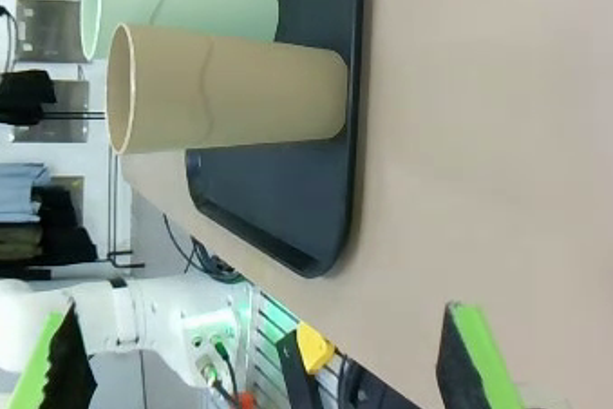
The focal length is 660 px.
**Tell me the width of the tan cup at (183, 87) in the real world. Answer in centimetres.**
7.0 cm.

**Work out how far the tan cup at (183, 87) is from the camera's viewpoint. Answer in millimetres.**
392 mm.

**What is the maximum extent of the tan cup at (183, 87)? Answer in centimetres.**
16.8 cm.

